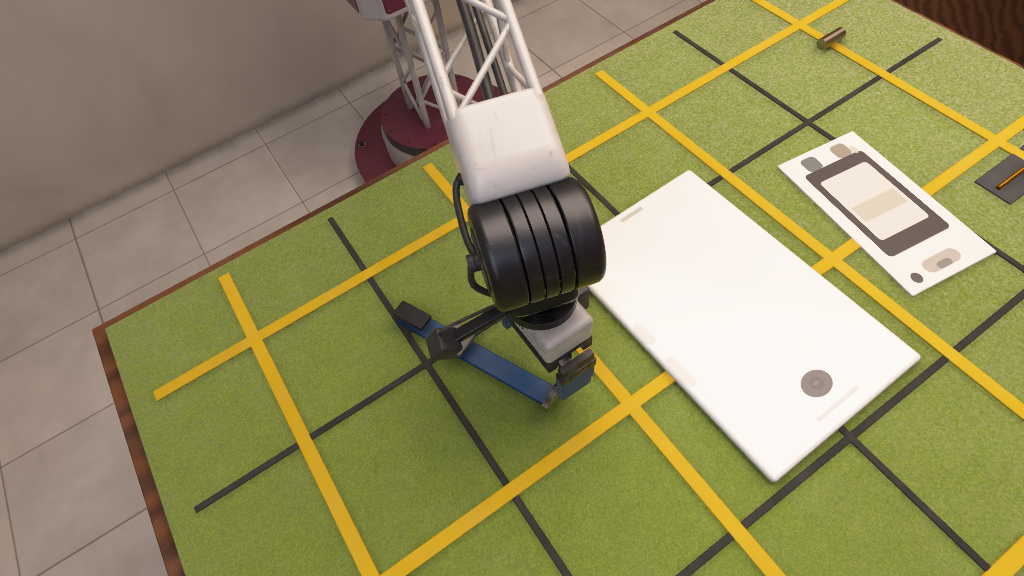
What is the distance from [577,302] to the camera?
1.817 ft

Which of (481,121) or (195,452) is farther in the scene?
(195,452)

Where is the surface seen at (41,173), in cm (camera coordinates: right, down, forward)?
(-139.1, -33.9, 177.1)

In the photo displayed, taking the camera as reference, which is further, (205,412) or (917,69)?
(917,69)

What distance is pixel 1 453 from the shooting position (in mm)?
1499

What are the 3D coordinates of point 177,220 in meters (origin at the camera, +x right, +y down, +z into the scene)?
(-1.042, -0.210, 1.866)

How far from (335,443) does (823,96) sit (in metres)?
0.833

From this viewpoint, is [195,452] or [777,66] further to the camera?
[777,66]

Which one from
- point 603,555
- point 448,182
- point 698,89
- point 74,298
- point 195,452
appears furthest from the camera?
point 74,298

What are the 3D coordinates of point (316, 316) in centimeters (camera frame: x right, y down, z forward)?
(-24.9, 3.6, 76.3)

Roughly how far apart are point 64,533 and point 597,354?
1.405 meters

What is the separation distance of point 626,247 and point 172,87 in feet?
5.481

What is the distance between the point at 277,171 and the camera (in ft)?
6.369

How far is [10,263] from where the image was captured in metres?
1.833

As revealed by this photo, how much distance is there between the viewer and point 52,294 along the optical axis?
5.755 feet

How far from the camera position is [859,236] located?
2.460ft

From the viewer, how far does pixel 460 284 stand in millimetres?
769

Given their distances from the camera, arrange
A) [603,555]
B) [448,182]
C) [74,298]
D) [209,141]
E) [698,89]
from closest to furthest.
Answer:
[603,555] < [448,182] < [698,89] < [74,298] < [209,141]

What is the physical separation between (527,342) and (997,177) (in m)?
0.677

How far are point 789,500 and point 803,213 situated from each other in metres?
0.374

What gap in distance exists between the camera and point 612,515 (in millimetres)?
605

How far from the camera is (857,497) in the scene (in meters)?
0.594

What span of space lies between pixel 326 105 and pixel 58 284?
0.988 m
